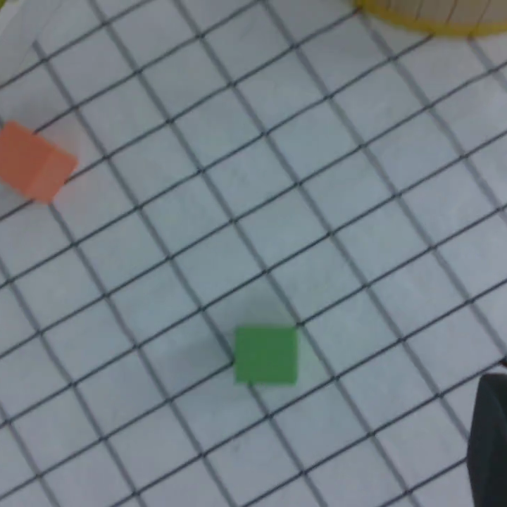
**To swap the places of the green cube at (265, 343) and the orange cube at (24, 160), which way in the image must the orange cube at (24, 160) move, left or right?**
Right

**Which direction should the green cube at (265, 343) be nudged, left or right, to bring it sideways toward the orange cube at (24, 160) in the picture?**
Left

